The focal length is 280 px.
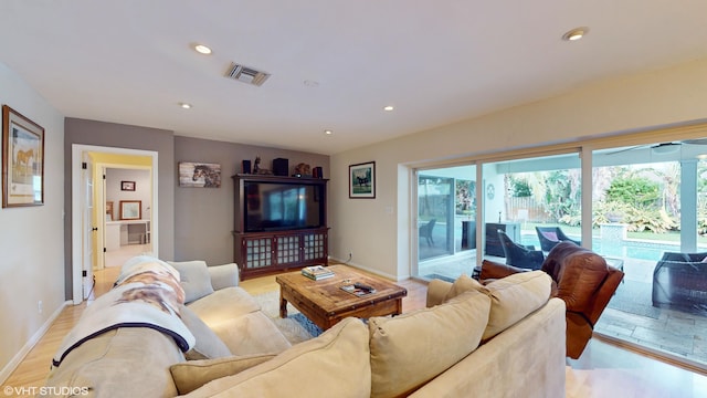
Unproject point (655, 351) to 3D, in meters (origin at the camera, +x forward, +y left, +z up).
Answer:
(2.26, -2.43, -1.22)

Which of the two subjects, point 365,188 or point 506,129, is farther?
point 365,188

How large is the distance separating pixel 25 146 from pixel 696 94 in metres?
5.18

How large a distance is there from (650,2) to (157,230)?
5.01m

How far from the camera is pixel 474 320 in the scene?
1.17 m

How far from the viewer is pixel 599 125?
241cm

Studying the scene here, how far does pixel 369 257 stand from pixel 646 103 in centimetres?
387

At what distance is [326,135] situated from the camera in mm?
4262

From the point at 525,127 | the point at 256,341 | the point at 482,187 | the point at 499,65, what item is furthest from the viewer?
the point at 482,187

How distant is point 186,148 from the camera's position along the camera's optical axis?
172 inches

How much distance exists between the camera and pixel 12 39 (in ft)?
5.67

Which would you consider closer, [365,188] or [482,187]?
[482,187]

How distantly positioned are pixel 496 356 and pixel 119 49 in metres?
2.78

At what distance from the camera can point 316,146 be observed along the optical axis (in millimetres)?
5109

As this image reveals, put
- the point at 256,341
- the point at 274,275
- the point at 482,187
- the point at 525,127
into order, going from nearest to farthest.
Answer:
the point at 256,341 → the point at 525,127 → the point at 482,187 → the point at 274,275

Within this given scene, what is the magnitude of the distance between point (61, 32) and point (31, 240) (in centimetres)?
192

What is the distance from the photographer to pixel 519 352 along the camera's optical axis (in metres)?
1.29

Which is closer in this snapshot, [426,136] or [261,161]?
[426,136]

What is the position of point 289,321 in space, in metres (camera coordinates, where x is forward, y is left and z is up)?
(2.86, 0.65, -1.24)

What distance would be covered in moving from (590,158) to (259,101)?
3251mm

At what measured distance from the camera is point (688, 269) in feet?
7.36

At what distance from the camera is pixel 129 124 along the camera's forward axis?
11.8ft

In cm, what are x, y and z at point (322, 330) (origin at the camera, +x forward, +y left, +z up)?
(240, 27, -112)
